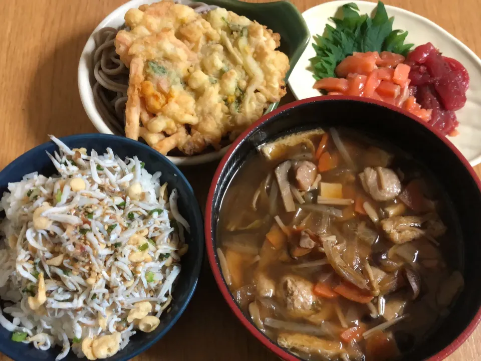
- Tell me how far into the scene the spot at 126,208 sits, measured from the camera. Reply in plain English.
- The camera sees the spot at 126,208 at a depth of 34.4 cm.
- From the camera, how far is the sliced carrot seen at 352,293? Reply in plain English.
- From the viewpoint of this photo, the sliced carrot seen at 352,293 is 33.4 cm away.
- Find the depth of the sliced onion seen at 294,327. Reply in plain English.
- From where the picture was taken, the sliced onion seen at 294,327 is about 33.3 cm away.
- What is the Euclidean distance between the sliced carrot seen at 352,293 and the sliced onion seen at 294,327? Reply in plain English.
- Taking depth into account, the sliced carrot seen at 352,293 and the sliced onion seen at 294,327 are 4.0 cm apart.
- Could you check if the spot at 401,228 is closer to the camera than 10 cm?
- No
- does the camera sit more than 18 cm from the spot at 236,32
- Yes
